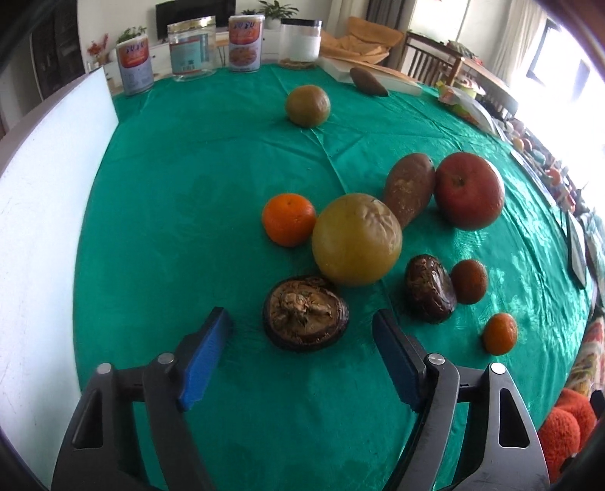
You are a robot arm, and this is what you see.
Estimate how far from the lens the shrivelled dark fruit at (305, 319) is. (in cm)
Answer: From where the picture was taken, the shrivelled dark fruit at (305, 319) is about 10.1 centimeters away.
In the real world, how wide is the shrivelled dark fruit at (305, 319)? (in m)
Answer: The real-world width of the shrivelled dark fruit at (305, 319) is close to 0.041 meters.
